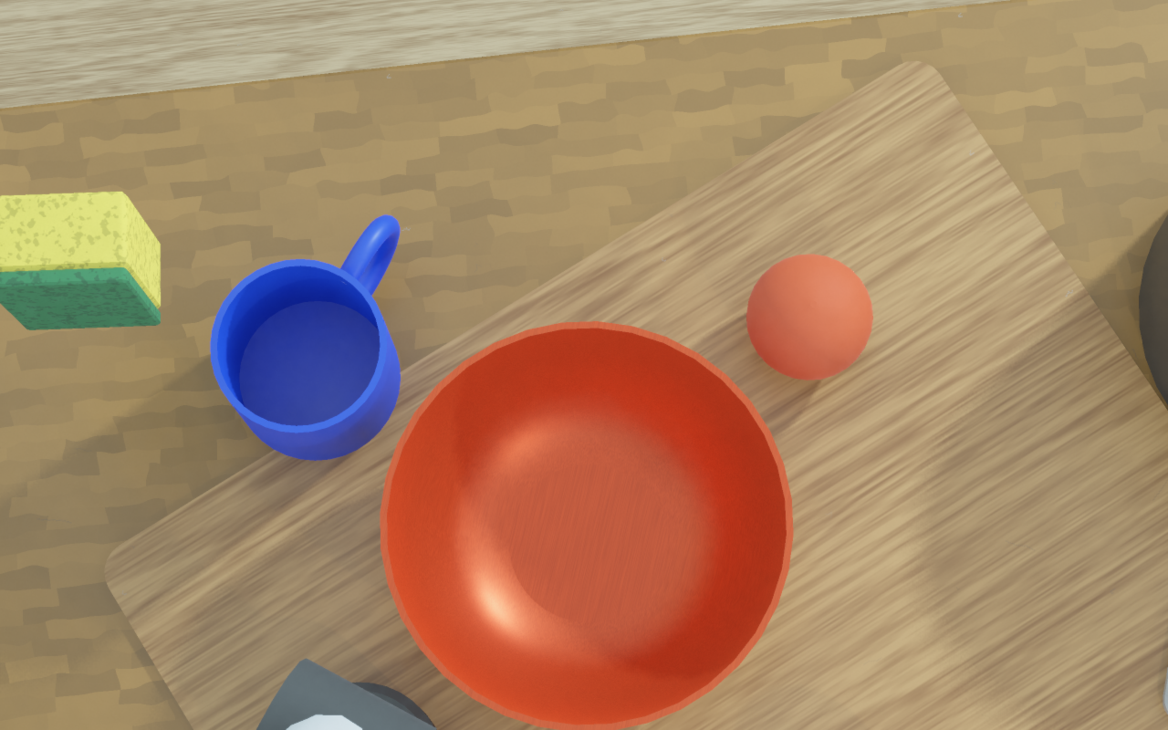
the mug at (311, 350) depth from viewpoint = 1.34 meters
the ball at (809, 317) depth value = 1.29 meters
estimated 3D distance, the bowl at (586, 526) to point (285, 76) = 1.03 meters
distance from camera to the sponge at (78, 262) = 1.14 meters
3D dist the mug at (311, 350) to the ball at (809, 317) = 0.23 meters
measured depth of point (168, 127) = 1.37 meters
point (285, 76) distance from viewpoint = 2.29 meters
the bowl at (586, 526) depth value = 1.33 meters
